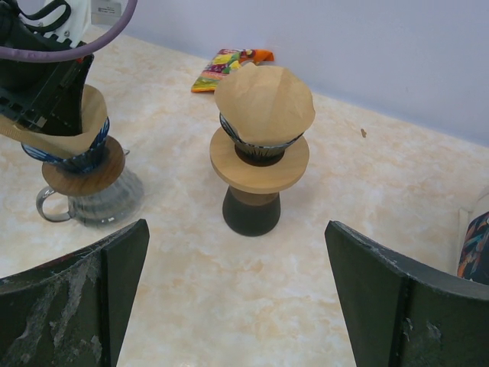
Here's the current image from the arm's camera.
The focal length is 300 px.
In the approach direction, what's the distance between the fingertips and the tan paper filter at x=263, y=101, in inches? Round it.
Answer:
7 inches.
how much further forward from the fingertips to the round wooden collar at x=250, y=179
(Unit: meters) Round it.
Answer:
Looks like 0.14 meters.
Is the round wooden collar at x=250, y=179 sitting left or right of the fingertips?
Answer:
Pretty sure it's right.
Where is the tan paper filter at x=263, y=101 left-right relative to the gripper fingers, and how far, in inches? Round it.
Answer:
Just about 1 inch right.
